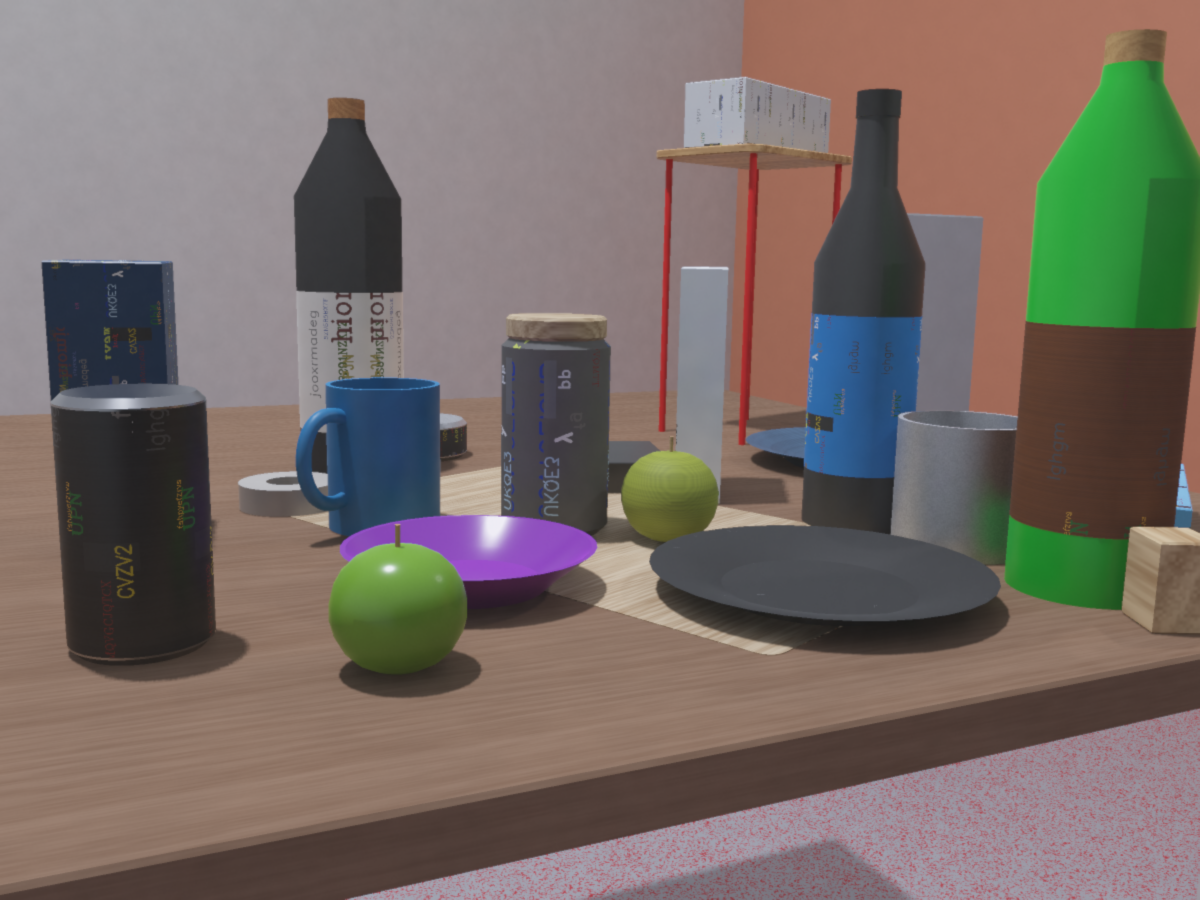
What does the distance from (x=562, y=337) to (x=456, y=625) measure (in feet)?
0.888

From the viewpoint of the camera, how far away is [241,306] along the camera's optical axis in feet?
11.659

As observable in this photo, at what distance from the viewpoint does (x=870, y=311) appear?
2.431ft

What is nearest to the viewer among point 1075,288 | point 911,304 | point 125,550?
point 125,550

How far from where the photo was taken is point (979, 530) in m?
0.691

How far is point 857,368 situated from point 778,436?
353 mm

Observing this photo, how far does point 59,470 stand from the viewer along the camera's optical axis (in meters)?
0.491

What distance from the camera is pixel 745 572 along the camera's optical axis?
25.70 inches

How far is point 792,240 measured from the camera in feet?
15.678

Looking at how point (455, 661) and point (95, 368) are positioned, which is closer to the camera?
point (455, 661)

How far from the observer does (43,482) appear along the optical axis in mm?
890

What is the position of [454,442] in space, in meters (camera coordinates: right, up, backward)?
(-0.134, 0.007, -1.016)

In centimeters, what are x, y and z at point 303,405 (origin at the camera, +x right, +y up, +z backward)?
(-24.9, 3.7, -92.6)

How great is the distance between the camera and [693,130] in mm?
1118

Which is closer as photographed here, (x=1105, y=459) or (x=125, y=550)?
(x=125, y=550)

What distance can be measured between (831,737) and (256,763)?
8.86 inches

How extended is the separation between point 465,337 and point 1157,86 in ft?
11.959
